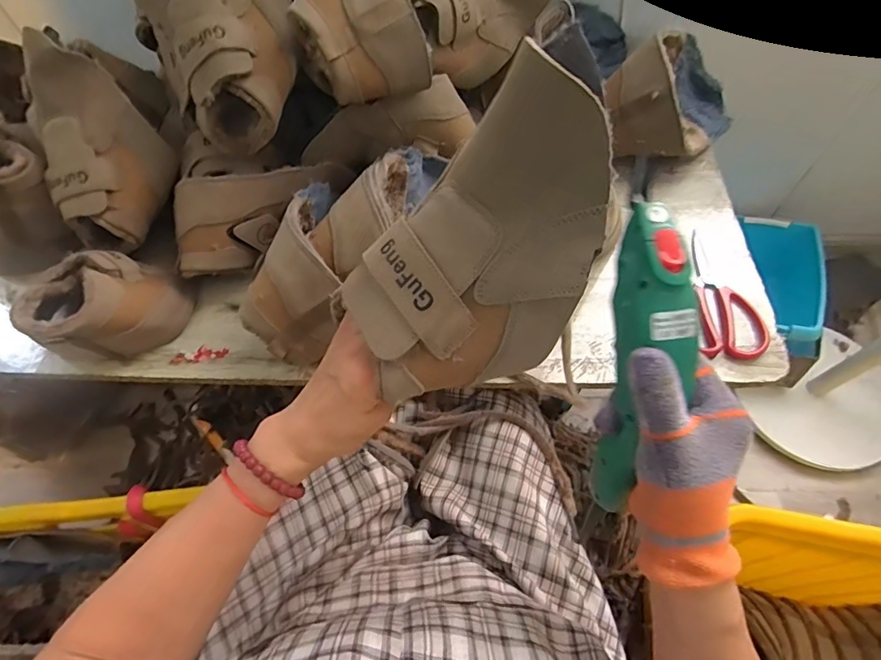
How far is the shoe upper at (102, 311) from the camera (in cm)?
53.1
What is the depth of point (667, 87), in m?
0.623
